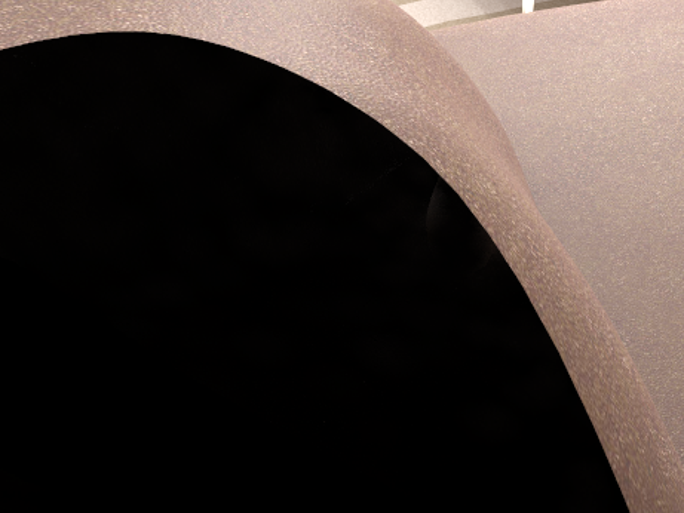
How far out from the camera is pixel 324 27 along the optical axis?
3.22 feet

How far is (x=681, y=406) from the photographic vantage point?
3.62ft

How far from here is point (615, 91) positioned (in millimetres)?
1484

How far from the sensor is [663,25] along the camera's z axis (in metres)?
1.64

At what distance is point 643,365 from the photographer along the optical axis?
113 centimetres

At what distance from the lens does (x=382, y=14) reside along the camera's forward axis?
110 cm

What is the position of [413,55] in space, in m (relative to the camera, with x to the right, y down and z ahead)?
(0.06, -0.16, 1.06)

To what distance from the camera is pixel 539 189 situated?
1.33 m

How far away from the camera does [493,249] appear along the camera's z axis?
1.26 m

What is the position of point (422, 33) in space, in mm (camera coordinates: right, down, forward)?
(72, -200, 1174)

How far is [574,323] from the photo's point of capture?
0.91 metres

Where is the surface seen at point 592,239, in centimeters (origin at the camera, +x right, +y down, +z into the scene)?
(24, -2, 126)
